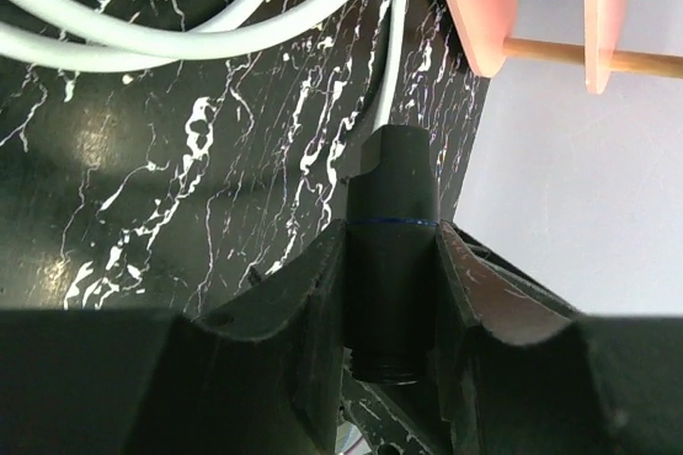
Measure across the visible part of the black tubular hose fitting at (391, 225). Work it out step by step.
Actual span ≈ 6.3 cm
Opposite edges: (387, 383), (395, 126)
Apparent span = √((395 − 387)² + (383 − 126)²) = 257 px
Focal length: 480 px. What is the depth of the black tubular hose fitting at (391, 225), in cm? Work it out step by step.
Depth = focal length × actual span ÷ apparent span = 480 × 6.3 ÷ 257 = 11.8 cm
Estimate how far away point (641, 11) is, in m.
0.807
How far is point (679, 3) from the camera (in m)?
0.785
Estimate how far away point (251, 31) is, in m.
0.252
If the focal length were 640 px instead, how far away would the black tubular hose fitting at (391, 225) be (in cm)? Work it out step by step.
Depth = focal length × actual span ÷ apparent span = 640 × 6.3 ÷ 257 = 15.7 cm
